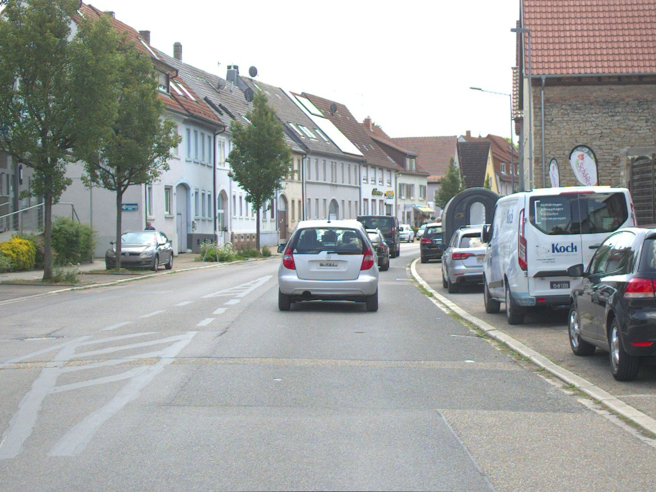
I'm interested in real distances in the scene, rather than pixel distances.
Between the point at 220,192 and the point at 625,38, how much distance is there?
2623 centimetres

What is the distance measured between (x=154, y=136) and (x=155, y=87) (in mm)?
1608

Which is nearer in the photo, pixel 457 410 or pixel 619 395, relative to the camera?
pixel 457 410

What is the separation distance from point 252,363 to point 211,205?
5652 cm

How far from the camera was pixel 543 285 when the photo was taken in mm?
20128

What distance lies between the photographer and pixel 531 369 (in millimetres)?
15760

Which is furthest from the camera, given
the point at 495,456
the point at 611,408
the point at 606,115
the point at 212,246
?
the point at 212,246

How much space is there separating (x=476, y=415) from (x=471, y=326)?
35.8 ft

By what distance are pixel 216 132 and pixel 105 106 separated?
34.3 metres

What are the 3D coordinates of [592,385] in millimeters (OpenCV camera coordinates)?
(2587, 1357, 13759)

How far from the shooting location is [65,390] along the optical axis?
42.1 ft

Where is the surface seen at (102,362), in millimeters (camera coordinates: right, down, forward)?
(-2552, 1310, 15872)

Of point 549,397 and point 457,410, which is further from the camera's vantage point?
point 549,397

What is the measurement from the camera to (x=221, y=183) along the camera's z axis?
74.1 m

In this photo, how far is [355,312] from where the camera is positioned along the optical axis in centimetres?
2547

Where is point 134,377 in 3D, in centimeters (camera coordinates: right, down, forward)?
(-192, 130, 1397)

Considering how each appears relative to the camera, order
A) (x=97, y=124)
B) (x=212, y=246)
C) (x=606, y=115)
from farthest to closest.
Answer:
1. (x=212, y=246)
2. (x=606, y=115)
3. (x=97, y=124)

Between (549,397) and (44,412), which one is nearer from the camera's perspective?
(44,412)

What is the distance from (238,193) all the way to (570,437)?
227 ft

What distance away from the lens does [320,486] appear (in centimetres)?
822

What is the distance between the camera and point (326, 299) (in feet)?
78.4

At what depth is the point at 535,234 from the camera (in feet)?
66.0

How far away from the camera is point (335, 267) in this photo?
2368cm
